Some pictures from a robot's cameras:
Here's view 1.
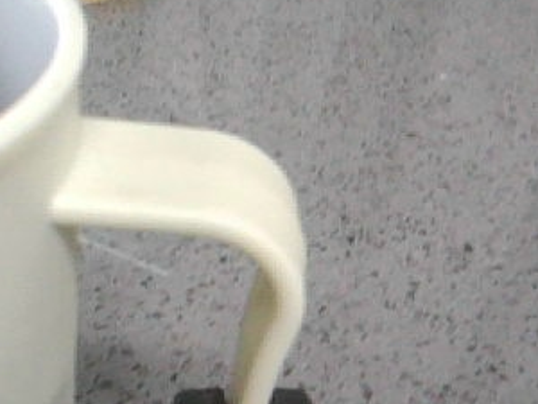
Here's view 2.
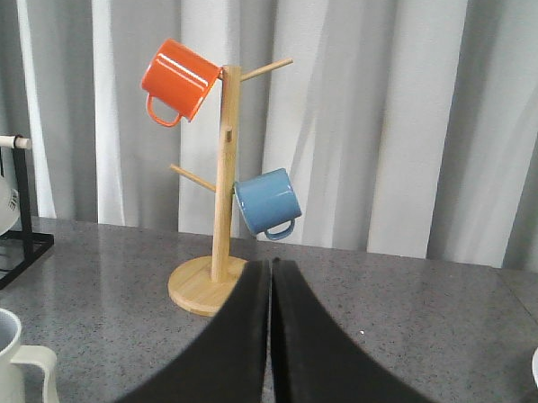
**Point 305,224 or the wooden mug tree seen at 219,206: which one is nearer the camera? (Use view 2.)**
the wooden mug tree seen at 219,206

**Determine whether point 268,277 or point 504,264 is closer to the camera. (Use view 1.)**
point 268,277

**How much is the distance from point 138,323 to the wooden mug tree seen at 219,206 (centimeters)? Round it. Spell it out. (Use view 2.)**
seventeen centimetres

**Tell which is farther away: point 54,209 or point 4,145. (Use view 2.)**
point 54,209

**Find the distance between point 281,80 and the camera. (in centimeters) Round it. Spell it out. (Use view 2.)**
sixty-three centimetres

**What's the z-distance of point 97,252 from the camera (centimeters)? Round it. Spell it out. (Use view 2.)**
sixty-six centimetres

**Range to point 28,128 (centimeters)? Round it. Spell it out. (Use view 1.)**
eight centimetres

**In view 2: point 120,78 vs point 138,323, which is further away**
point 120,78

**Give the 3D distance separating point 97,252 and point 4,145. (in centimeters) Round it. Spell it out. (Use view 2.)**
twenty centimetres

